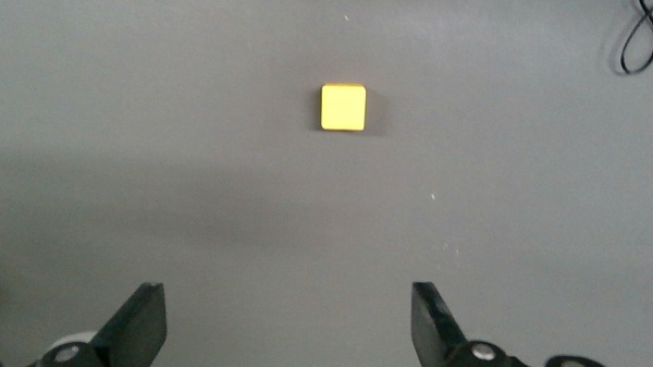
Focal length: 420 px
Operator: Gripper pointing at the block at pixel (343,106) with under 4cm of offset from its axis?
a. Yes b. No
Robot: b
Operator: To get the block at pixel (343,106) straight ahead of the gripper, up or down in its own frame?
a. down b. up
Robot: b
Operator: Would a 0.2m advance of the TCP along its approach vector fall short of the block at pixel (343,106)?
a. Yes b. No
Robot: a
